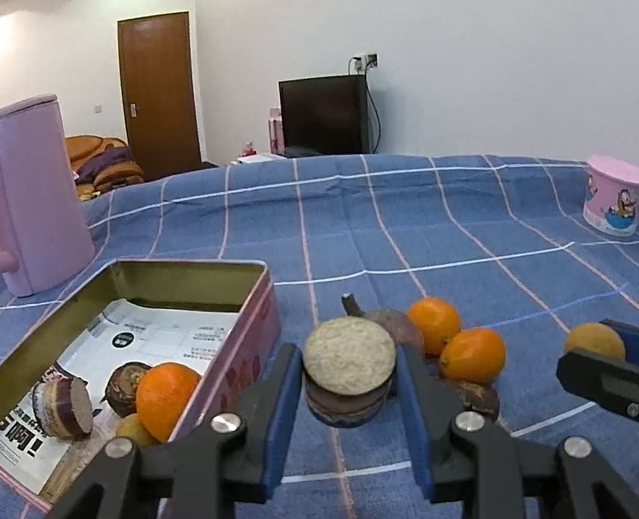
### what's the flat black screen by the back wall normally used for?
watching video or viewing a display

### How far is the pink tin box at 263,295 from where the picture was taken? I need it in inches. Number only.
9.0

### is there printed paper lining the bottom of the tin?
Yes, a sheet with printed text is lying in it.

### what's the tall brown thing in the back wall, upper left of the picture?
It's a closed brown door.

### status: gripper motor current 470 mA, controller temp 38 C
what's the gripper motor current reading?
The gripper motor current is 470 mA.

